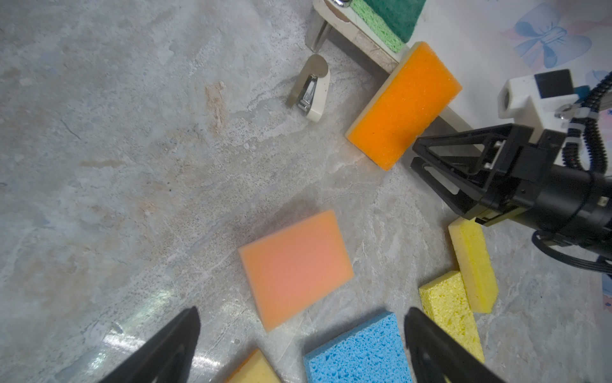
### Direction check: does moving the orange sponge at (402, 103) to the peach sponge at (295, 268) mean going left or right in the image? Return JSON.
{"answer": "left"}

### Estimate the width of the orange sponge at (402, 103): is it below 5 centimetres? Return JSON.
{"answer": false}

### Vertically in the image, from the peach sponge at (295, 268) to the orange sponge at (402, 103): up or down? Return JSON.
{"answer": "up"}

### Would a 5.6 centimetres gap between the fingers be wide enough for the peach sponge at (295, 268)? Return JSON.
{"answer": false}

